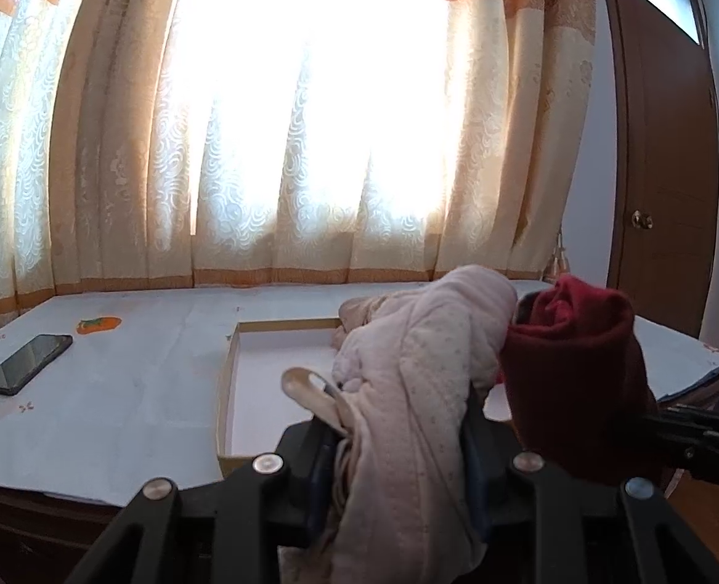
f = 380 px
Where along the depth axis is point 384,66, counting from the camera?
61.5 cm
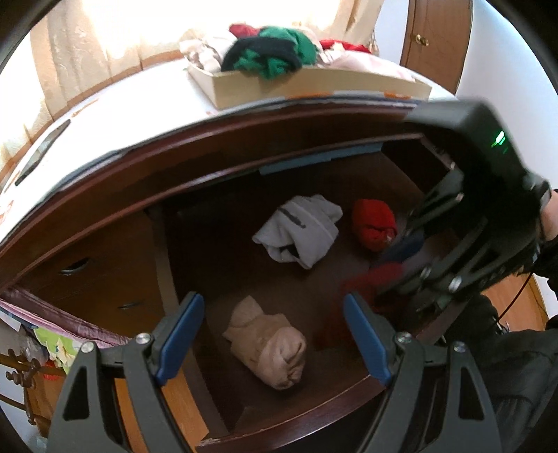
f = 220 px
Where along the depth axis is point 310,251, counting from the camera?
21.1 cm
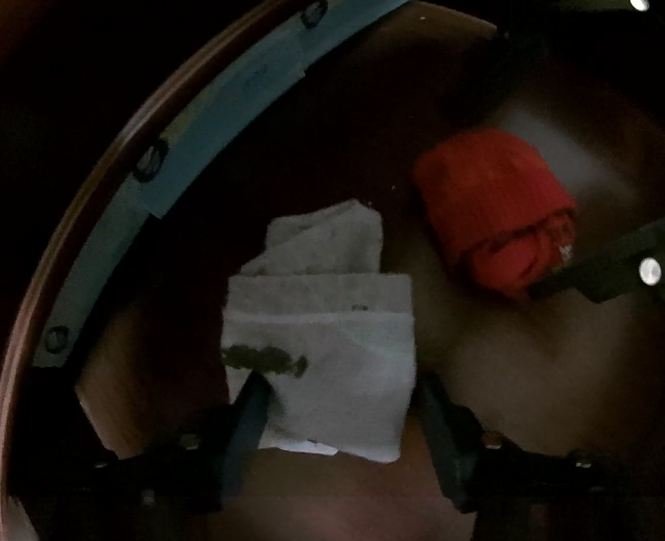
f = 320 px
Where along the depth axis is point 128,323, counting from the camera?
13.4 cm
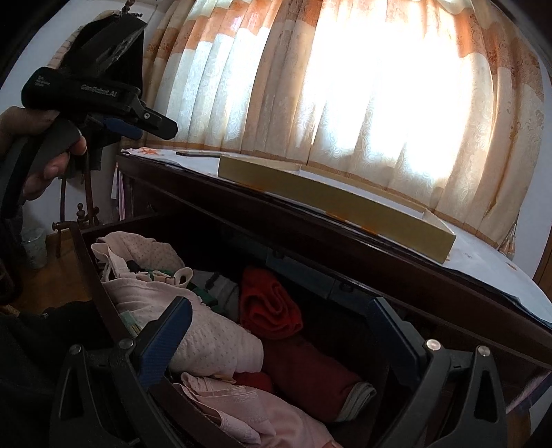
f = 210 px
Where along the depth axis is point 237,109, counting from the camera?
77.6 cm
